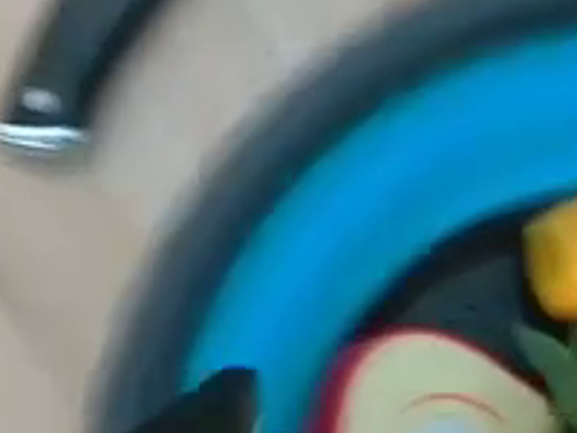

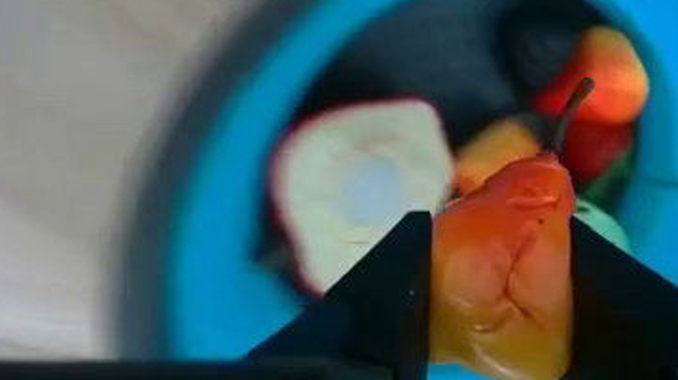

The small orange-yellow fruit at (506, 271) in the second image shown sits 3.4 inches from the camera.
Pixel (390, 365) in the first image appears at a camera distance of 7.6 inches.
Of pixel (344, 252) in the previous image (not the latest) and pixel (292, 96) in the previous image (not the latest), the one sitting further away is pixel (344, 252) in the previous image (not the latest).
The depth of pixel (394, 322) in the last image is 2.6 inches.
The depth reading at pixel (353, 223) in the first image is 7.2 inches.
